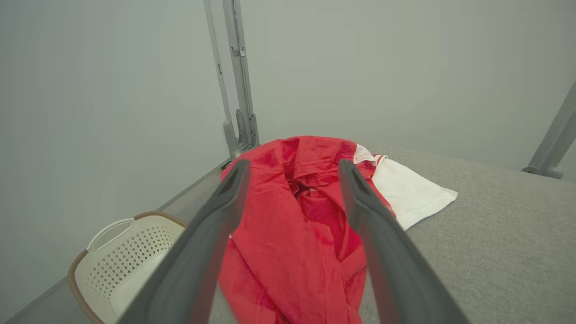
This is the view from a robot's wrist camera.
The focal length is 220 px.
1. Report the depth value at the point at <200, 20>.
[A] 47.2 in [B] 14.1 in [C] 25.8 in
C
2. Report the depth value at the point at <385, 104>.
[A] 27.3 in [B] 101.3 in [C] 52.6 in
A
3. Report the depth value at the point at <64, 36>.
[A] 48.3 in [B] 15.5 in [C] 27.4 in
B
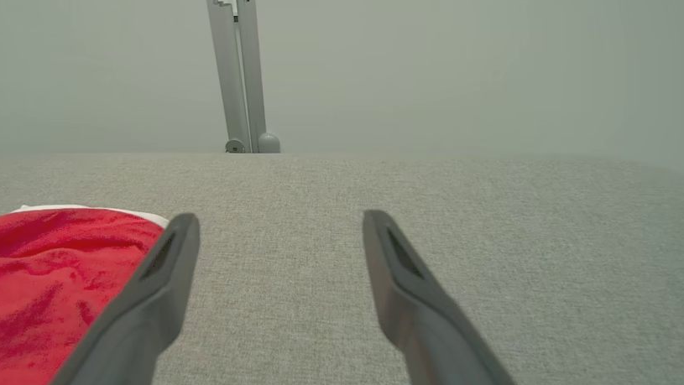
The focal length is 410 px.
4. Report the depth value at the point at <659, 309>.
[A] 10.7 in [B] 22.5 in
A
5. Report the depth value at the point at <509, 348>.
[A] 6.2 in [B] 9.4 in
B
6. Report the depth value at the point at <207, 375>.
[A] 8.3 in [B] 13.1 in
A
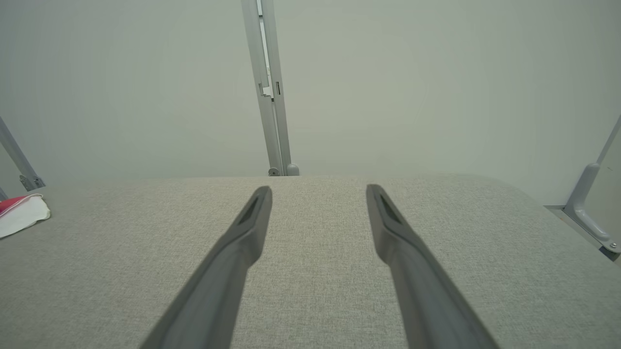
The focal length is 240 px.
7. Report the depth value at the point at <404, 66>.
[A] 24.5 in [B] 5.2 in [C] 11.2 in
A
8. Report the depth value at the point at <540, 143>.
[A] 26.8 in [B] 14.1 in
A
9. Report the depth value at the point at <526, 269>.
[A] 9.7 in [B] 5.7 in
A
